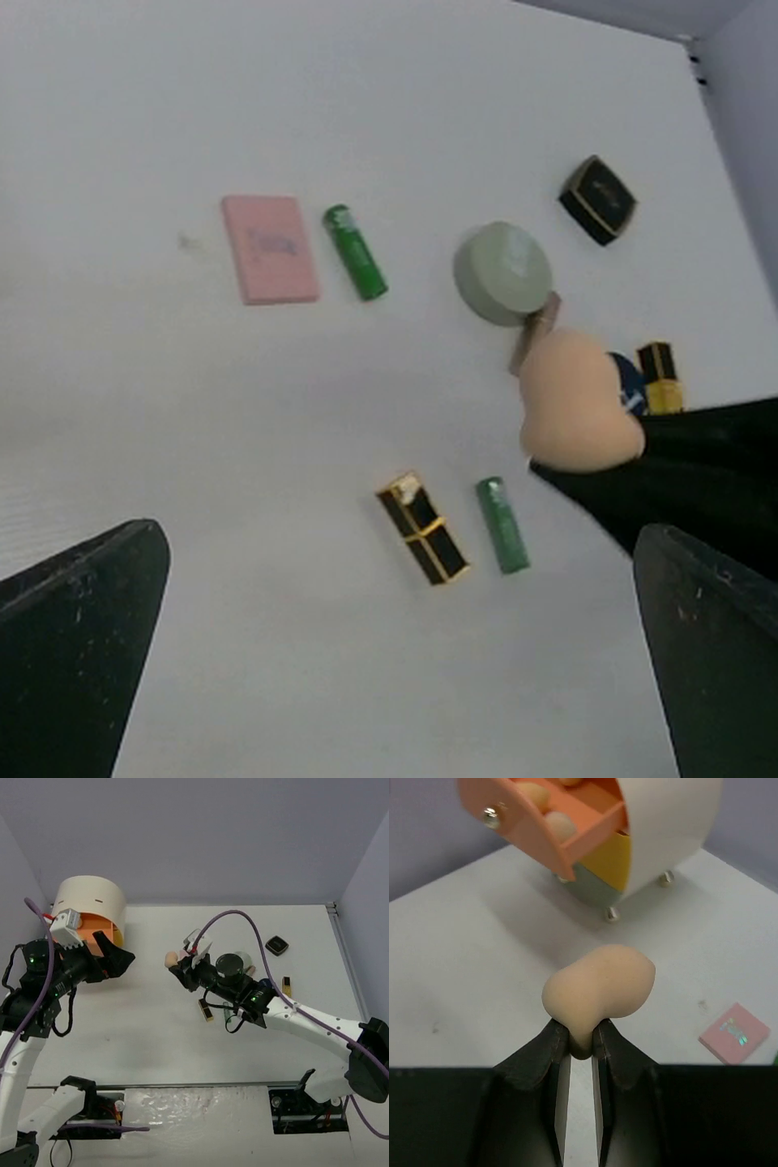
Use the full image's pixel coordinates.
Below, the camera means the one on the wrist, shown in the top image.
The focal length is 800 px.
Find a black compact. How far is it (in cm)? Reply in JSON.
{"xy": [601, 196], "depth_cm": 70.4}
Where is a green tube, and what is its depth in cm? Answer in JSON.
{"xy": [357, 251], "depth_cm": 54.9}
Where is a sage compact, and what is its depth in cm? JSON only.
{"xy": [504, 271], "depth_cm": 60.1}
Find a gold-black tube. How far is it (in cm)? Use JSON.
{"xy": [426, 530], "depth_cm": 51.1}
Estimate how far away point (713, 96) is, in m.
0.937
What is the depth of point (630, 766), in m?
0.572
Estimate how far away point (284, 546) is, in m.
0.481
